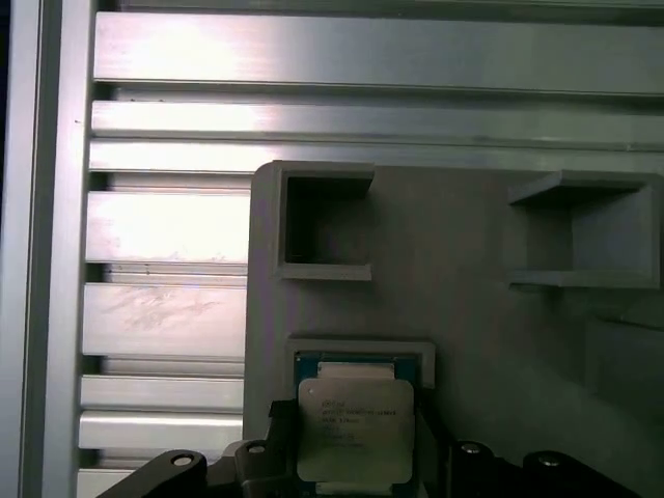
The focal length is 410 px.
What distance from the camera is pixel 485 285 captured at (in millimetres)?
171

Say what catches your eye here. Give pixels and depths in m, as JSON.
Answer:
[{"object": "cpu", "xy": [355, 414], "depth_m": 0.148}, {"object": "grey fixture plate", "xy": [477, 321], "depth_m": 0.170}]

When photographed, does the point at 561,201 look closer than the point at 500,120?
Yes

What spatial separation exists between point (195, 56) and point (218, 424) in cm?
16.1

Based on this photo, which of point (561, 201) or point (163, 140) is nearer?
point (561, 201)

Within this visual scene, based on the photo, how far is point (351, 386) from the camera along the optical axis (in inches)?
5.88

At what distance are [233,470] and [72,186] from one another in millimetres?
143

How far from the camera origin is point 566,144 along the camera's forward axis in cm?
18.0

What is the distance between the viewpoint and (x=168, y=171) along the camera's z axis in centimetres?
18.0

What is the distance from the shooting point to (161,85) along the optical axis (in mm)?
181

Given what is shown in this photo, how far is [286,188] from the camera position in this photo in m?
0.134

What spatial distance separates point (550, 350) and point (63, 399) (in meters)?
0.208

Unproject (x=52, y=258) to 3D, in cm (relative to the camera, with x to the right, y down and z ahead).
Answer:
(-12.1, 0.2, 17.8)

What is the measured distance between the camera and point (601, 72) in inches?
7.12

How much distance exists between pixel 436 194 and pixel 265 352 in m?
0.097

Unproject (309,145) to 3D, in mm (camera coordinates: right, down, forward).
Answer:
(-9, -47, 180)

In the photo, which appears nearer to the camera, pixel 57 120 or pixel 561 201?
pixel 561 201

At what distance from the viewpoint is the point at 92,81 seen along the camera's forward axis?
18.0 centimetres
